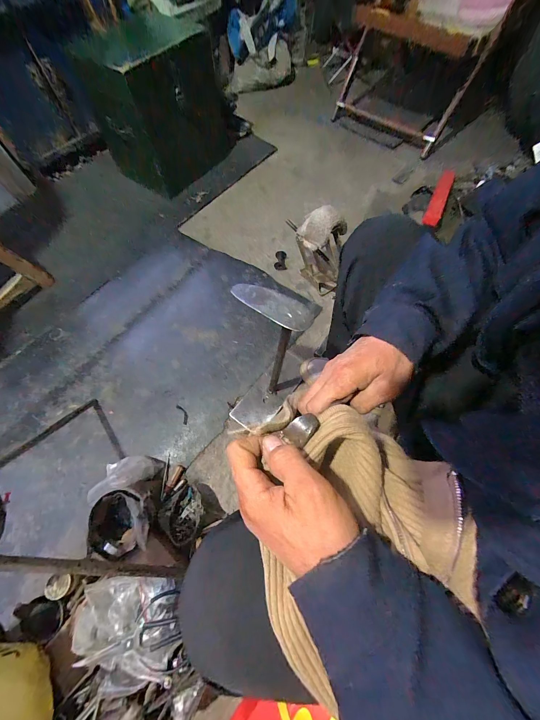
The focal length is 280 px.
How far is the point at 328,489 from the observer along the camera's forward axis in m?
0.186

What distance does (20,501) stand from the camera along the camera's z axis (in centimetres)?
64.5

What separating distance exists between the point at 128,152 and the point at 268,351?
0.871 meters

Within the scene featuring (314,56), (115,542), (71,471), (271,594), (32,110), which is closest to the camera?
(271,594)

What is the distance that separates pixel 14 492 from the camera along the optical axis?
0.653m

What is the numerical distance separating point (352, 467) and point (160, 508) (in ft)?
1.717

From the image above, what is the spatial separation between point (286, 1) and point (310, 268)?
0.685 m

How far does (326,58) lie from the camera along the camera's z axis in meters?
1.073

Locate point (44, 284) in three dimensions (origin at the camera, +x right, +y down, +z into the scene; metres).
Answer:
(-0.700, -0.235, 0.856)

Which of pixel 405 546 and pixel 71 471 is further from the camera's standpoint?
pixel 71 471

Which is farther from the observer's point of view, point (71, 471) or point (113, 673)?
point (71, 471)

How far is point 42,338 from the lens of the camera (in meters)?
0.830

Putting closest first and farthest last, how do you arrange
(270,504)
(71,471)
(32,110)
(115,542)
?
(270,504)
(115,542)
(71,471)
(32,110)

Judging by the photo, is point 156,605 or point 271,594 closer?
point 271,594

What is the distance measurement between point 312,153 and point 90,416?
1.222 metres

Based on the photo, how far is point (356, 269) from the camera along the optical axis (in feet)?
1.270

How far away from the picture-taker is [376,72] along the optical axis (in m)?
0.943

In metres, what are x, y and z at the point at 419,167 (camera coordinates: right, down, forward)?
(0.526, -0.680, 0.974)

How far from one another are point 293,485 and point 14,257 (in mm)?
1026

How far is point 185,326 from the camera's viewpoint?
2.764 feet

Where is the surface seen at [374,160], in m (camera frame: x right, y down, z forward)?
(0.420, -0.800, 1.105)

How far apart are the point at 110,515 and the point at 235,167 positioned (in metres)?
1.234

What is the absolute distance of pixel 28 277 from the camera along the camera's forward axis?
827 mm
